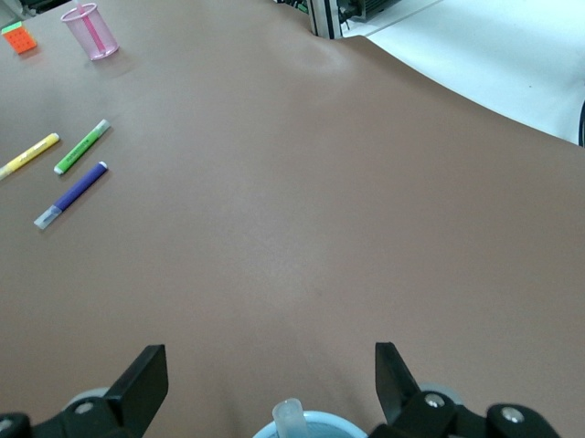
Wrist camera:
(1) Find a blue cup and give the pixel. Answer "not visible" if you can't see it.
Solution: (x=338, y=424)
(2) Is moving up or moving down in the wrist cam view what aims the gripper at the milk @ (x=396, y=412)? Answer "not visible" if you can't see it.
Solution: not visible
